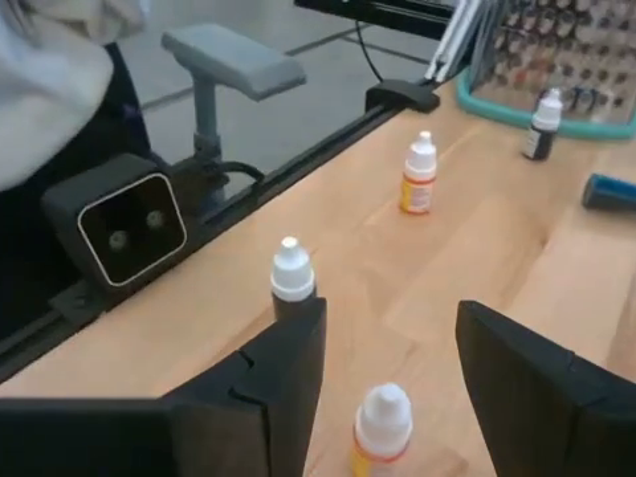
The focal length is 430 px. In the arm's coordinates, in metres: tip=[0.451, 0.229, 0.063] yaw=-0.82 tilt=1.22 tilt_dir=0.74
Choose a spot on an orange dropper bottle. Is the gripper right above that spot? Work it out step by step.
Orange dropper bottle: pixel (383, 427)
Spot straight below the gripper: (392, 372)
Error right in the picture ≈ -0.002 m
Error up in the picture ≈ -0.013 m
Picture right, in the arm's axes = (cos(yaw), sin(yaw)) = (cos(-0.82), sin(-0.82)) = (0.682, -0.731)
Picture up, in the arm's axes = (-sin(yaw), cos(yaw)) = (0.731, 0.682)
Move = error right × picture right + error up × picture up = -0.002 × (0.682, -0.731) + (-0.013) × (0.731, 0.682) = (-0.011, -0.007) m
New position = tip + move = (0.451, 0.229) + (-0.011, -0.007) = (0.440, 0.222) m
Distance to move = √((-0.011)² + (-0.007)²) = 0.013 m
Lined up (within 0.02 m)? 0.013 < 0.02, so yes
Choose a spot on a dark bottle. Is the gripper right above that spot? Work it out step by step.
Dark bottle: pixel (290, 277)
Spot straight below the gripper: (392, 372)
Error right in the picture ≈ -0.036 m
Error up in the picture ≈ 0.047 m
Picture right, in the arm's axes = (cos(yaw), sin(yaw)) = (cos(-0.82), sin(-0.82)) = (0.682, -0.731)
Picture up, in the arm's axes = (-sin(yaw), cos(yaw)) = (0.731, 0.682)
Move = error right × picture right + error up × picture up = -0.036 × (0.682, -0.731) + 0.047 × (0.731, 0.682) = (0.010, 0.058) m
New position = tip + move = (0.451, 0.229) + (0.010, 0.058) = (0.461, 0.287) m
Distance to move = √(0.010² + 0.058²) = 0.059 m
Lined up (within 0.02 m)? 0.059 ≥ 0.02, so no
